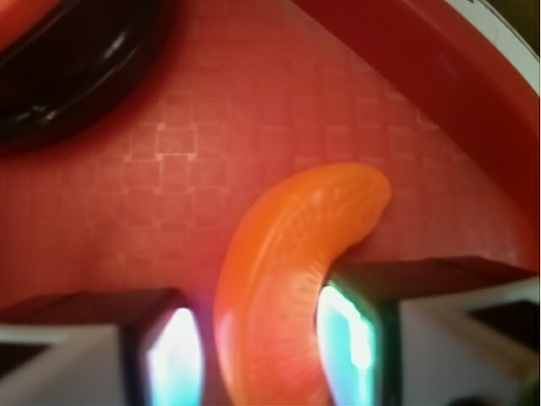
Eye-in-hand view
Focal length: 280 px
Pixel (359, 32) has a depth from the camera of 8 cm.
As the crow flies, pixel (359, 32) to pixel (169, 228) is 8 cm.
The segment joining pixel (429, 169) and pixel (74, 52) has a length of 10 cm.
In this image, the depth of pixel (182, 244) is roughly 7 cm.
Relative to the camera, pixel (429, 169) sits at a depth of 8 cm.
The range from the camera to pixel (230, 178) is 7 cm.
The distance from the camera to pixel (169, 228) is 7 cm.
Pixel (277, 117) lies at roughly 8 cm from the camera.
